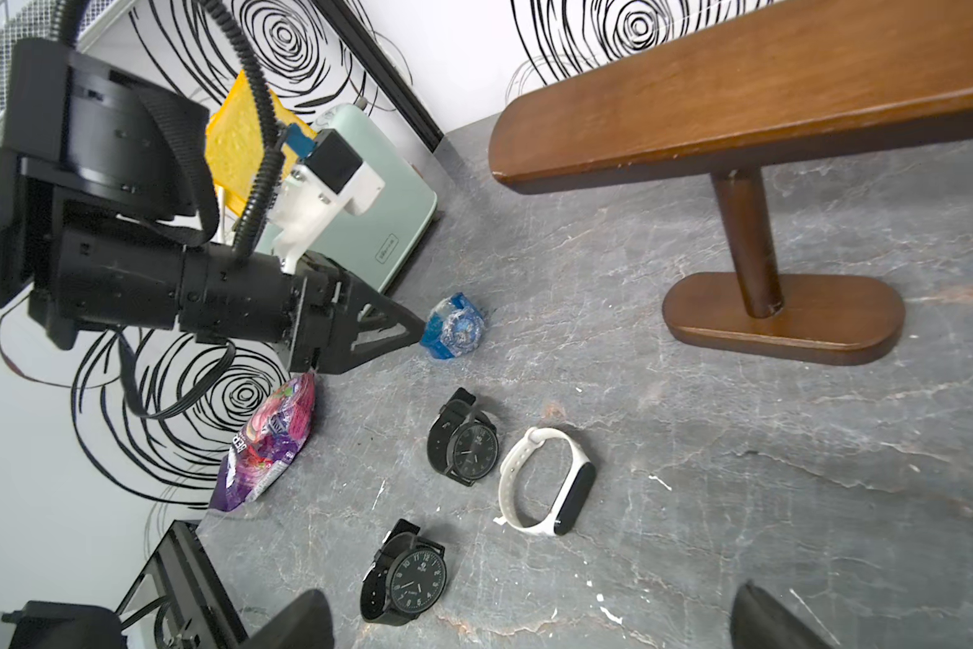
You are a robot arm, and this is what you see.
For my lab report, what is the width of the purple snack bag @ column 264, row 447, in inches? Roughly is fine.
3 inches wide.
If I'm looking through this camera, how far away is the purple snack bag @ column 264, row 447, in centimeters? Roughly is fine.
48 centimeters from the camera.
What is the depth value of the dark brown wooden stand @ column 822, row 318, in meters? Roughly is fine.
It's 0.22 meters away.
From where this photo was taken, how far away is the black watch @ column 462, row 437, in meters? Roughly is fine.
0.30 meters from the camera.
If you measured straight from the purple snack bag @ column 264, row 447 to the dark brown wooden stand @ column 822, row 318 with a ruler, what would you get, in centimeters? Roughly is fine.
Estimated: 55 centimeters.
